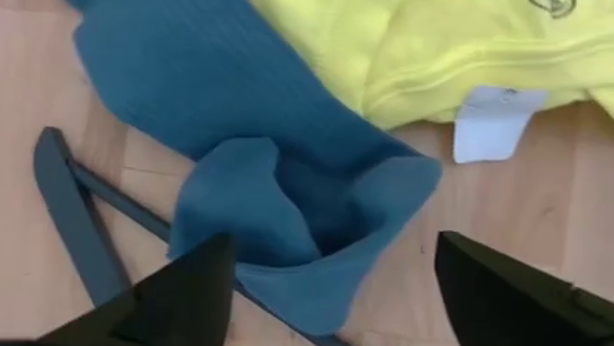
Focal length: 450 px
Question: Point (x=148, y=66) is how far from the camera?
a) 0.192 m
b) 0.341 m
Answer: a

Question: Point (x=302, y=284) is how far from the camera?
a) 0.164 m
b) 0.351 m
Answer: a

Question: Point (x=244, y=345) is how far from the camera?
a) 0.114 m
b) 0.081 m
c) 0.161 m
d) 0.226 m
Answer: d

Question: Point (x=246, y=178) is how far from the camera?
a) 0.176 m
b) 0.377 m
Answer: a

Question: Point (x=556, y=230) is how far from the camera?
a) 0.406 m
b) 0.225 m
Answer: b

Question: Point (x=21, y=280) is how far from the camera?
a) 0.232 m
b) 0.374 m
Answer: a

